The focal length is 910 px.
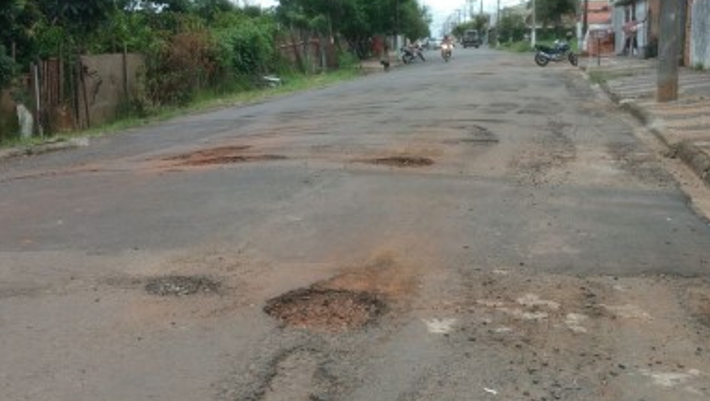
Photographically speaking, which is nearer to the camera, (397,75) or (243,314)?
(243,314)

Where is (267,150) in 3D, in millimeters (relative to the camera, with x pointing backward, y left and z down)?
(-11433, 1080, -622)

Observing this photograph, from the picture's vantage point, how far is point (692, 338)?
14.6 ft

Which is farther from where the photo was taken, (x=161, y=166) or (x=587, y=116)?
(x=587, y=116)

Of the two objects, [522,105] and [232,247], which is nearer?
[232,247]

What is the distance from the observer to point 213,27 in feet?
103

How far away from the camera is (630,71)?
101ft

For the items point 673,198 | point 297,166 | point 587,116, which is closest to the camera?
point 673,198

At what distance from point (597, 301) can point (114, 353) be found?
2575 millimetres

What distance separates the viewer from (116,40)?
2188cm

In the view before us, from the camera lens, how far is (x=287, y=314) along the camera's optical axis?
191 inches

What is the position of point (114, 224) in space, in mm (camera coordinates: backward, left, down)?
(-7203, 1856, 191)

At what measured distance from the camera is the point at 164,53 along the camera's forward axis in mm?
23581

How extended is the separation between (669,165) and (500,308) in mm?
6187

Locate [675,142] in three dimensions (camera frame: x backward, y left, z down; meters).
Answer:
(-11.40, -4.09, -0.74)

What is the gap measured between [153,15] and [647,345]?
25958 millimetres

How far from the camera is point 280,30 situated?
126ft

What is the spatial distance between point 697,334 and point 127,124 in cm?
1610

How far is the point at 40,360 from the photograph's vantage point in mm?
4254

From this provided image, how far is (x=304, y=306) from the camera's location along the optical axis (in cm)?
498

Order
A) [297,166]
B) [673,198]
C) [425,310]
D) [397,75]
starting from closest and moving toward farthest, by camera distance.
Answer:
[425,310], [673,198], [297,166], [397,75]

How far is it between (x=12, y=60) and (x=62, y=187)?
319 inches

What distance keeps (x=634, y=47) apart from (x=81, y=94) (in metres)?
39.0
